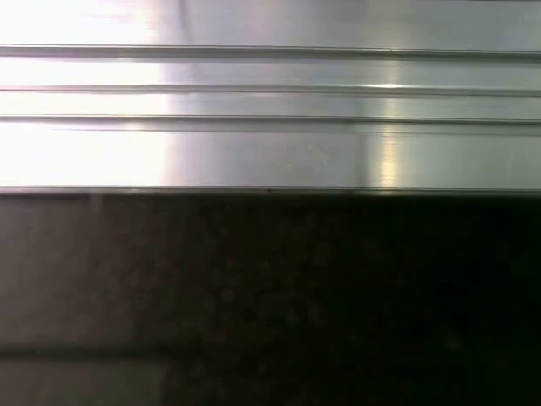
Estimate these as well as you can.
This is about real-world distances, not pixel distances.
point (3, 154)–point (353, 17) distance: 21.4 cm
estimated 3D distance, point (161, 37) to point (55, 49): 6.1 cm
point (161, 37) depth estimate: 19.6 cm
